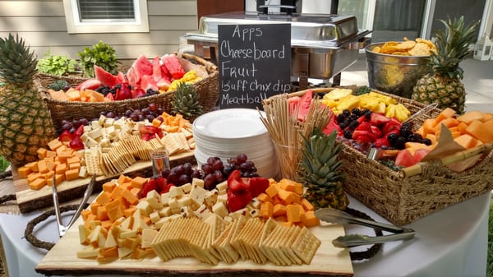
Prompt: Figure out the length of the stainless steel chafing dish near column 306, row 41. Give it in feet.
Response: ~1.8 feet

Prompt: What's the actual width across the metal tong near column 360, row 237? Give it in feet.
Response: ~0.2 feet

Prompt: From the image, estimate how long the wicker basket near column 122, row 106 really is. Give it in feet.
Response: ~1.7 feet

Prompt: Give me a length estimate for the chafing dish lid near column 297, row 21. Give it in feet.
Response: ~1.7 feet

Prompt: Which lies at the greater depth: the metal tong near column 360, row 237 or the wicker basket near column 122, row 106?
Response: The wicker basket

